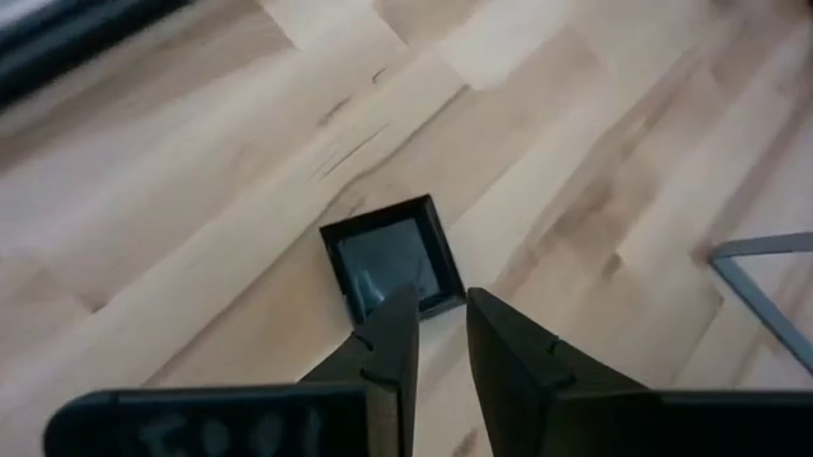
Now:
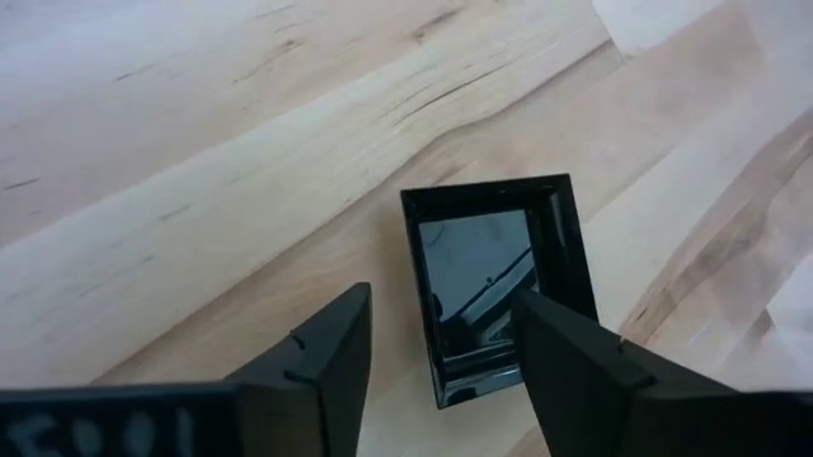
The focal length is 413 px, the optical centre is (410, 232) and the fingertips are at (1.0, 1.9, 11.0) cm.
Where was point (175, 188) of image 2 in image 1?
[189, 252]
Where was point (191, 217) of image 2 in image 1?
[199, 269]
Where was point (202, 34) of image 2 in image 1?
[191, 157]
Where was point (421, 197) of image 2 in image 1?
[332, 229]
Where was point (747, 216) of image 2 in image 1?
[594, 188]
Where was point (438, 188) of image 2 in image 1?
[343, 221]
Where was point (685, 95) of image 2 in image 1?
[532, 108]
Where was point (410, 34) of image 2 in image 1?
[318, 123]
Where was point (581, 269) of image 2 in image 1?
[448, 254]
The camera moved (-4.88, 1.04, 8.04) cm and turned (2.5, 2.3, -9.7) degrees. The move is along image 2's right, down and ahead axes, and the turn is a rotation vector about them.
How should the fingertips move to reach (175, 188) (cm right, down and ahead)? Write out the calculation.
In image 1: (189, 252)
Lens distortion: small
With the camera's turn undone = (189, 252) rotated by (-2.5, -2.3, 9.7) degrees = (165, 231)
Shift in y = 231 - 188 = 43 px
Pixels from centre = 231 - 232 = -1 px
Depth = (focal length · move down - pixels from centre · move ahead) / shift = (413 · 1.04 - (-1) · 8.04) / 43 = (429.52 - (-8.04)) / 43 = 437.56 / 43 = 10.2 cm
Right of the camera = (x - centre x) · depth / focal length = (175 - 410) · 10.2 / 413 = -5.8 cm
Down from the camera = (y - centre y) · depth / focal length = (188 - 232) · 10.2 / 413 = -1.1 cm
From the fingertips = (right, down, depth) - fingertips = (-5.8, -1.1, 10.2) - (1.0, 1.9, 11.0) = (-6.8, -3.0, -0.8) cm
Between the fingers? no
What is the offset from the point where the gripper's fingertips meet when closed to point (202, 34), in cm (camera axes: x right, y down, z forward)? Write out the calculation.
In image 1: (191, 157)
Lens distortion: small
With the camera's turn undone = (191, 157) rotated by (-2.5, -2.3, 9.7) degrees = (186, 136)
Shift in y = 136 - 34 = 102 px
Pixels from centre = 136 - 232 = -96 px
Depth = (focal length · move down - pixels from centre · move ahead) / shift = (413 · 1.04 - (-96) · 8.04) / 102 = (429.52 - (-771.84)) / 102 = 1201.36 / 102 = 11.8 cm
Right of the camera = (x - centre x) · depth / focal length = (202 - 410) · 11.8 / 413 = -5.9 cm
Down from the camera = (y - centre y) · depth / focal length = (34 - 232) · 11.8 / 413 = -5.7 cm
From the fingertips = (right, down, depth) - fingertips = (-5.9, -5.7, 11.8) - (1.0, 1.9, 11.0) = (-6.9, -7.6, 0.8) cm
Between the fingers? no
